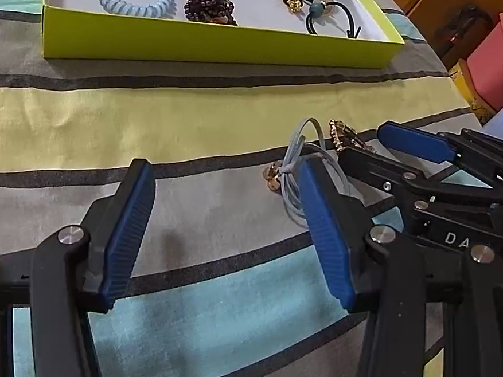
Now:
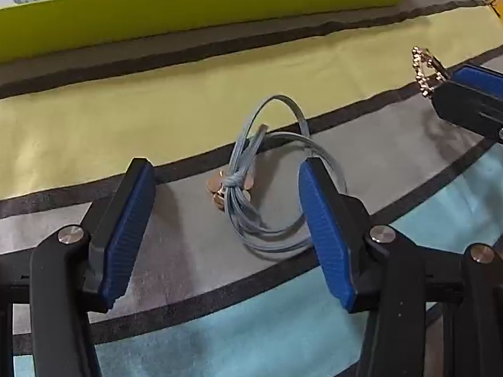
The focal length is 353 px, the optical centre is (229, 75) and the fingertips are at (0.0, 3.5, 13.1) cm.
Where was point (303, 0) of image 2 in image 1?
[318, 55]
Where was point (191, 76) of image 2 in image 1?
[246, 97]
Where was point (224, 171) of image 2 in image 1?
[275, 165]
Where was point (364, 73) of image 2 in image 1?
[357, 114]
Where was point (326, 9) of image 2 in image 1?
[333, 64]
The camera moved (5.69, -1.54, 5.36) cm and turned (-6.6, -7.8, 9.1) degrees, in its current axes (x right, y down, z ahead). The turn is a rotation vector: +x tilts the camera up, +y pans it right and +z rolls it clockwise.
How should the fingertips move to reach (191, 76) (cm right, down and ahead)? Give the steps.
In image 1: (246, 97)
Lens distortion: small
Corrected for the turn = (246, 97) rotated by (6.6, 7.8, -9.1) degrees = (295, 50)
Disparity in x = 295 - 191 = 104 px
Pixels from centre = 295 - 229 = 66 px
Depth = (focal length * move right - pixels from centre * move ahead) / disparity = (353 * 5.69 - 66 * 5.36) / 104 = (2008.57 - 353.76) / 104 = 1654.81 / 104 = 15.9 cm
Right of the camera = (x - centre x) * depth / focal length = (191 - 229) * 15.9 / 353 = -1.7 cm
Down from the camera = (y - centre y) * depth / focal length = (76 - 75) * 15.9 / 353 = 0.0 cm
Offset = (right, down, depth) - fingertips = (-1.7, 0.0, 15.9) - (0.0, 3.5, 13.1) = (-1.7, -3.5, 2.8) cm
Between the fingers? no
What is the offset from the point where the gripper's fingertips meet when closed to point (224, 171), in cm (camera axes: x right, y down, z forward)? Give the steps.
In image 1: (275, 165)
Lens distortion: small
Corrected for the turn = (275, 165) rotated by (6.6, 7.8, -9.1) degrees = (334, 113)
Disparity in x = 334 - 224 = 110 px
Pixels from centre = 334 - 229 = 105 px
Depth = (focal length * move right - pixels from centre * move ahead) / disparity = (353 * 5.69 - 105 * 5.36) / 110 = (2008.57 - 562.8) / 110 = 1445.77 / 110 = 13.1 cm
Right of the camera = (x - centre x) * depth / focal length = (224 - 229) * 13.1 / 353 = -0.2 cm
Down from the camera = (y - centre y) * depth / focal length = (171 - 75) * 13.1 / 353 = 3.6 cm
Offset = (right, down, depth) - fingertips = (-0.2, 3.6, 13.1) - (0.0, 3.5, 13.1) = (-0.2, 0.1, 0.0) cm
Between the fingers? yes
